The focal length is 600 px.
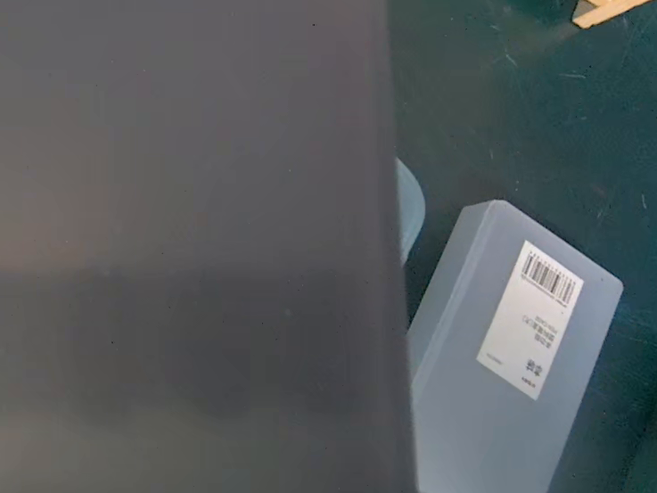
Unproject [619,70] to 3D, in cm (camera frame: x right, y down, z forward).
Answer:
(14.6, -9.0, 38.3)

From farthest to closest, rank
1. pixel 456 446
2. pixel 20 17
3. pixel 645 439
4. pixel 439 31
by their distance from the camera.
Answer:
1. pixel 645 439
2. pixel 439 31
3. pixel 456 446
4. pixel 20 17

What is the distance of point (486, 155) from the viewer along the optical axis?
34.0cm

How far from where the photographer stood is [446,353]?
11.52 inches

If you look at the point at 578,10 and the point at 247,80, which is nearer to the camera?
the point at 247,80

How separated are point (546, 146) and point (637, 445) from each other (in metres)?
0.143

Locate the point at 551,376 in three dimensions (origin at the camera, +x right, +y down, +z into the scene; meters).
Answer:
(0.091, 0.053, 0.315)

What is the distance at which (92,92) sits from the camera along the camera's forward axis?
8.0 centimetres

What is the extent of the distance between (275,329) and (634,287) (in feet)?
1.067

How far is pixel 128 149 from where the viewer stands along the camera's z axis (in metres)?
0.081

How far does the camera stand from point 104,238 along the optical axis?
78mm

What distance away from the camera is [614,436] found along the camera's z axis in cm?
35.8

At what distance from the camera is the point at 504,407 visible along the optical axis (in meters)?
0.303

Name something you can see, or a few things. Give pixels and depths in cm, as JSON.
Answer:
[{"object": "black pencil case", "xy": [150, 161], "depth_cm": 8.2}]

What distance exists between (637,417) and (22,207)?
0.354 metres

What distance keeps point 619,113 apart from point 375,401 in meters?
0.333

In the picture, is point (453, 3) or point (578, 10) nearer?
point (453, 3)

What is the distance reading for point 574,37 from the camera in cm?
37.2
